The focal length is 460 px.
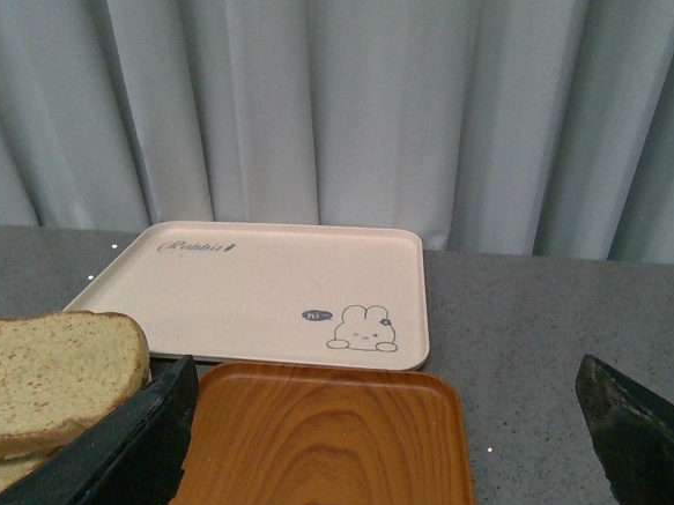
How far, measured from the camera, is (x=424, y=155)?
559 millimetres

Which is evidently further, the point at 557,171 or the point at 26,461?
the point at 557,171

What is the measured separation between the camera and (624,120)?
1.695ft

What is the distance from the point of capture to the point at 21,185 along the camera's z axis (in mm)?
667

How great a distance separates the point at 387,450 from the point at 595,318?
11.39 inches

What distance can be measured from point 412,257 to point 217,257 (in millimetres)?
252

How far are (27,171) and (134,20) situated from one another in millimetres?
302

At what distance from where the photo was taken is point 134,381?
1.080ft

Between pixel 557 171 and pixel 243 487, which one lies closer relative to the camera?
pixel 243 487

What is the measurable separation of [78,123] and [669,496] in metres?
0.67

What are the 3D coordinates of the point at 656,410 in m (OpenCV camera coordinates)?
(0.055, 0.027, 0.077)

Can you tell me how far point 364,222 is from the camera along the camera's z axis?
623mm

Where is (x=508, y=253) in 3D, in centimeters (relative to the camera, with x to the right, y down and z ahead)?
(23.1, 0.2, 61.8)

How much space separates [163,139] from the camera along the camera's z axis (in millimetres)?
577

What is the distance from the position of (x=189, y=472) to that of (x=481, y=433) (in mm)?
225

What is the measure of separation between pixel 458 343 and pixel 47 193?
59.9 centimetres

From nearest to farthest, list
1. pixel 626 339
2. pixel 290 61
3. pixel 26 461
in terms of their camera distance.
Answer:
1. pixel 26 461
2. pixel 626 339
3. pixel 290 61

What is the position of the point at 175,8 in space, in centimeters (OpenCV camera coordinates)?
(-17.9, -27.0, 51.3)

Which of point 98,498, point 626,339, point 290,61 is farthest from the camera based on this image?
point 290,61

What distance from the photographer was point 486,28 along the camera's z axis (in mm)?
495

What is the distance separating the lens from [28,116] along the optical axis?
59.2 cm

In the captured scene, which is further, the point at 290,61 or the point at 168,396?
the point at 290,61

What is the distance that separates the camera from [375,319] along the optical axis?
1.593 ft
